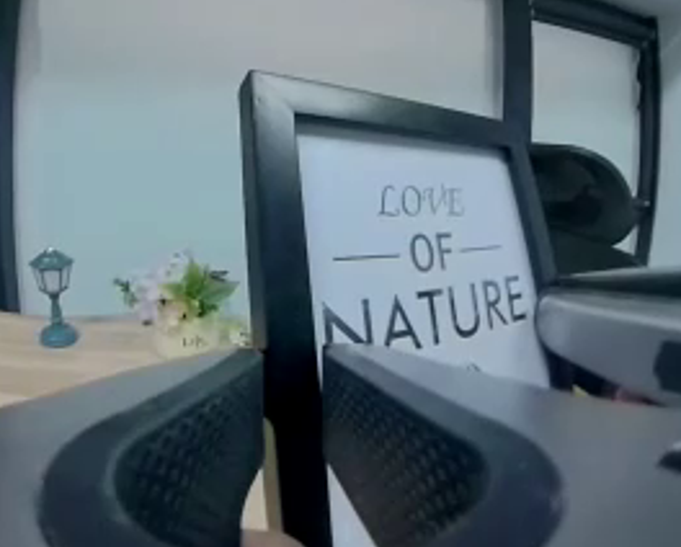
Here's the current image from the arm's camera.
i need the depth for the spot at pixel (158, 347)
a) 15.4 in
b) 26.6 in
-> b)
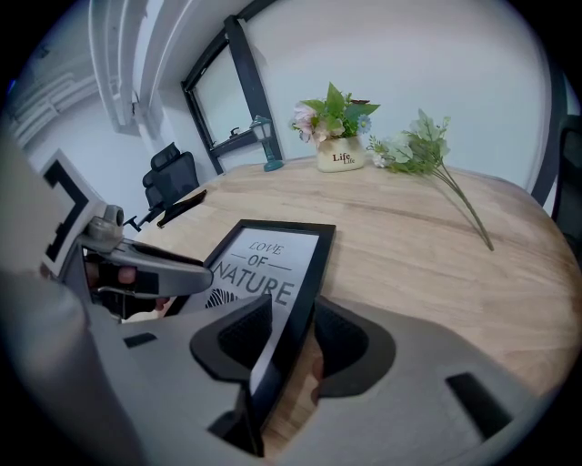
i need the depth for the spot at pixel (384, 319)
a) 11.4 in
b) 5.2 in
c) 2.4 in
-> c)
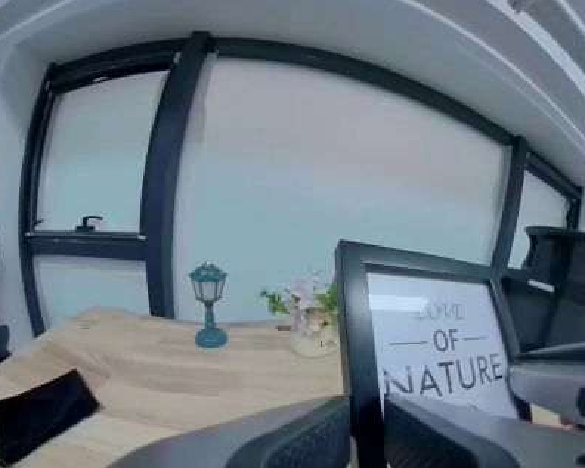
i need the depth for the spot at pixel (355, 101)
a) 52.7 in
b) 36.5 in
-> b)
